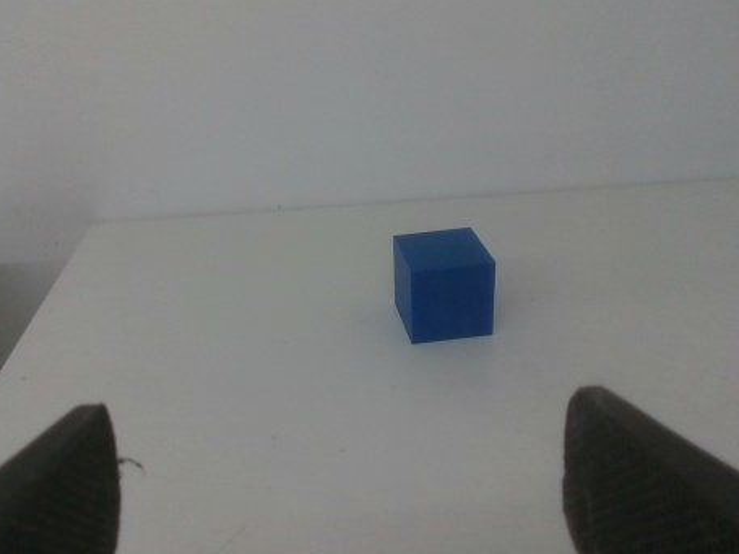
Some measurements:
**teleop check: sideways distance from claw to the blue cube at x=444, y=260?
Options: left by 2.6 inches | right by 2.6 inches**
right by 2.6 inches

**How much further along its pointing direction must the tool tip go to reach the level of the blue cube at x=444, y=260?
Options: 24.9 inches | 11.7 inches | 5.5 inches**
11.7 inches

